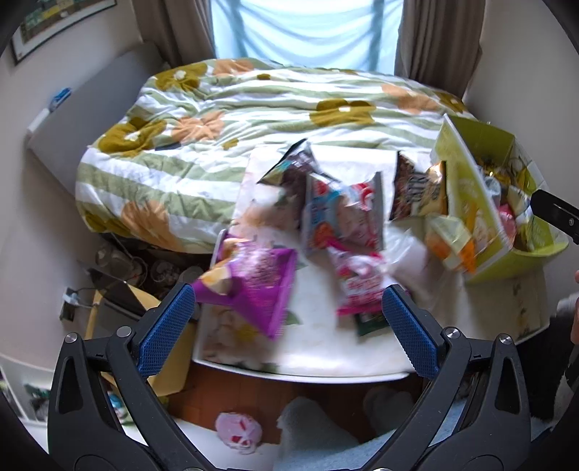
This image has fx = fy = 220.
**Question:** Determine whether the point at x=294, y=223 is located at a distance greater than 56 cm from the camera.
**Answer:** No.

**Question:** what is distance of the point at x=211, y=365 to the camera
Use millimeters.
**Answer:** 228 mm, roughly.

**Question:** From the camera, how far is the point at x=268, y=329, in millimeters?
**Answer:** Maybe 216 mm.

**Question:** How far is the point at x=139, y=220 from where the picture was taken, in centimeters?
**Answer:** 67.7 cm, roughly.

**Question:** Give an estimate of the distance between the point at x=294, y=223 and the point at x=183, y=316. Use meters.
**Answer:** Roughly 0.282 m in a straight line.

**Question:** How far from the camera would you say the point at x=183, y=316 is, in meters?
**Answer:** 0.092 m, roughly.

